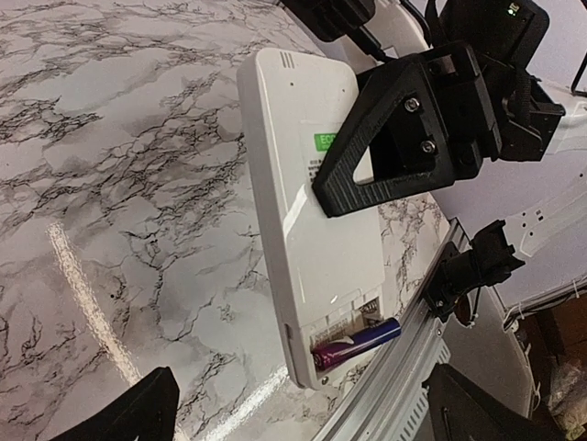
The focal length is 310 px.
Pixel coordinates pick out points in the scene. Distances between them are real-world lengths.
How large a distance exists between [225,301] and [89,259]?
0.12 metres

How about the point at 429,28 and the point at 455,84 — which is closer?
the point at 455,84

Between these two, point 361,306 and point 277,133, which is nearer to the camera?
point 277,133

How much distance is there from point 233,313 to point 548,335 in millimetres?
2218

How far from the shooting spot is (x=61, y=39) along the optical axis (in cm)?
26.1

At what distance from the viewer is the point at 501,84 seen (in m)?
0.18

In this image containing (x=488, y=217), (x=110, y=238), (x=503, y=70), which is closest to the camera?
(x=503, y=70)

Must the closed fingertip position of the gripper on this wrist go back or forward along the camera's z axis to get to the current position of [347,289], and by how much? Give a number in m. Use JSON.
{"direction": "forward", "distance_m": 0.030}

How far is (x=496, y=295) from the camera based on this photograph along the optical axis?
651 millimetres

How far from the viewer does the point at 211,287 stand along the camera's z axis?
0.26 metres

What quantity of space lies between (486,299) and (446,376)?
652 millimetres

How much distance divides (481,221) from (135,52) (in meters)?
0.75

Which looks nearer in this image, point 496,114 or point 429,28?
point 429,28

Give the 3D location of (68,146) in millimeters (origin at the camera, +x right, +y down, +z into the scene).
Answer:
(-218, -76, 230)

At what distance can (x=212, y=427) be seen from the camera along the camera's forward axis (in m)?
0.20

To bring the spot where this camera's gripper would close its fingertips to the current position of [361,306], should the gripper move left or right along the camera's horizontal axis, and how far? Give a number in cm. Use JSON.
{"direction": "right", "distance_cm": 2.7}

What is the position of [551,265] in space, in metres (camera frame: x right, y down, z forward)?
(0.587, 0.088, 0.552)

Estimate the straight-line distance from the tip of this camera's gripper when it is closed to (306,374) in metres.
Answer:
0.02

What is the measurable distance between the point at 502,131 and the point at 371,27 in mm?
129

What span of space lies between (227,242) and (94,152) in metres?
0.16

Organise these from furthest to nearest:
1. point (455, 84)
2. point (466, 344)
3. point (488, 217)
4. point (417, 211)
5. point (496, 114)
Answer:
point (488, 217) → point (417, 211) → point (466, 344) → point (496, 114) → point (455, 84)

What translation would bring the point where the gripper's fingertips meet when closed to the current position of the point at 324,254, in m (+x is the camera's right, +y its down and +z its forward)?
(0.008, -0.043, 0.021)

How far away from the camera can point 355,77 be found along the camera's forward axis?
0.409 ft

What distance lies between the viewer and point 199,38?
0.41 metres

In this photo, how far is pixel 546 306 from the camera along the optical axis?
1.845 feet

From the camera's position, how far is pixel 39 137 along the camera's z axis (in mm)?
213

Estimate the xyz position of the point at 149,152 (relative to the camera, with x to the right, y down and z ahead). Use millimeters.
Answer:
(-151, -76, 283)
